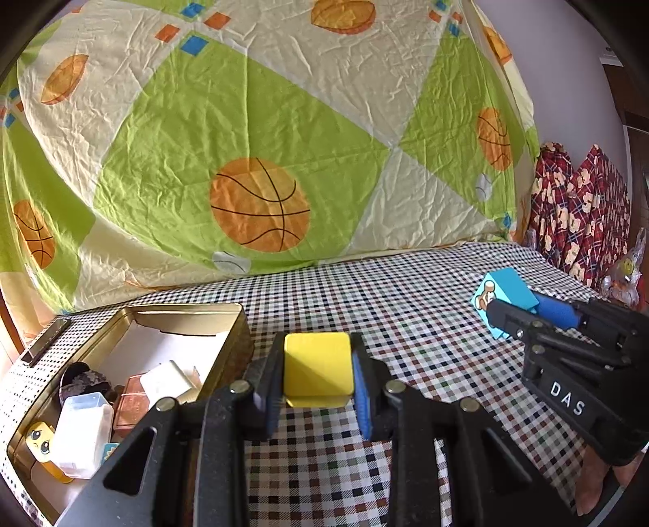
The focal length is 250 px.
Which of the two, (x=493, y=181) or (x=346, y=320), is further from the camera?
(x=493, y=181)

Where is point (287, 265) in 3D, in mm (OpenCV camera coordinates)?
(-53, -20, 438)

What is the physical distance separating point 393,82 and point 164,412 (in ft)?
1.683

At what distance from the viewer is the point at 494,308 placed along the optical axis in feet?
0.435

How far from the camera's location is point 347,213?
1.336 feet

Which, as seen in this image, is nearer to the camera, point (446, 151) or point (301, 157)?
point (301, 157)

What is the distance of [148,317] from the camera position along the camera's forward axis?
10.80 inches

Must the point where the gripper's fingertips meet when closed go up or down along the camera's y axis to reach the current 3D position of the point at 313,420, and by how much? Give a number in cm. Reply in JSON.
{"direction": "down", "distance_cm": 8.0}

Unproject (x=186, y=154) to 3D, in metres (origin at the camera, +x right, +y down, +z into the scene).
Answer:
(-0.198, -0.187, 0.305)

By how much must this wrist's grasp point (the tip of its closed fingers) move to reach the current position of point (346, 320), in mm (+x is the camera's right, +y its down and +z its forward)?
(36, 19, 169)

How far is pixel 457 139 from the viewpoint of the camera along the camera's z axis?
1.293ft

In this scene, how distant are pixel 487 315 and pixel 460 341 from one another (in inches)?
4.46

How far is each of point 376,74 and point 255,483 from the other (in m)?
0.554

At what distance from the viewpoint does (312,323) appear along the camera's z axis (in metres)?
0.302

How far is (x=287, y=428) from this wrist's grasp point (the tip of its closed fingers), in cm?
9.5

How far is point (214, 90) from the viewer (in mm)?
275

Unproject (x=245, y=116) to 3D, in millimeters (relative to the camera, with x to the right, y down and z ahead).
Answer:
(-108, -243, 305)

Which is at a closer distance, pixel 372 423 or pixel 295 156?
pixel 372 423

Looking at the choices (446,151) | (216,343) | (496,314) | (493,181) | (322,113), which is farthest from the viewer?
(493,181)

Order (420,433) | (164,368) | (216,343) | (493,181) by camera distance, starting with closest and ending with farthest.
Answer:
(420,433) < (164,368) < (216,343) < (493,181)

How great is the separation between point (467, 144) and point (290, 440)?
1.924 ft

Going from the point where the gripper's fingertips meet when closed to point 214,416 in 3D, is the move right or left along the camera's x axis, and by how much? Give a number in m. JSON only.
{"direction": "left", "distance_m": 0.030}

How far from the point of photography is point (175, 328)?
27.8 centimetres

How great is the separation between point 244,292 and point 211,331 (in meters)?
0.120

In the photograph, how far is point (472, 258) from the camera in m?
0.427

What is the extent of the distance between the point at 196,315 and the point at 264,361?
211 mm

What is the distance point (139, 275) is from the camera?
1.243 feet
